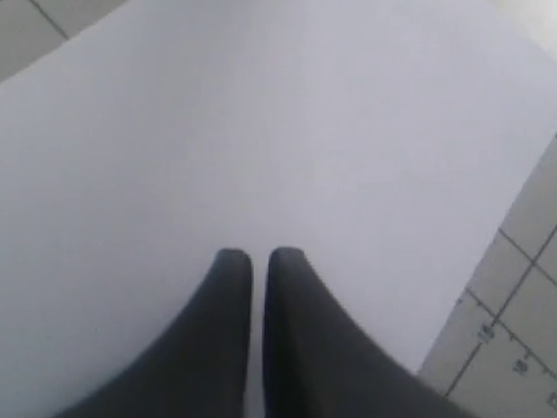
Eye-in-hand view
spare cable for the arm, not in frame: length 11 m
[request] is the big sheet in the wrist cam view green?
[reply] no, it's white
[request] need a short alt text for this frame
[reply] A gripper pointed at a large plain sheet lying over a surface with grid lines.
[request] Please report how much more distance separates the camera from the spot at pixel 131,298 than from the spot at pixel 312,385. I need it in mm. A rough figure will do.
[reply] 57 millimeters
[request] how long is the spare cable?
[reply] The spare cable is 11 m long.
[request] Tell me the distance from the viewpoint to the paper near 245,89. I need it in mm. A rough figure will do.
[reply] 162 millimeters
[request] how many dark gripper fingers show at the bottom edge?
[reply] There are two dark fingers at the bottom edge.
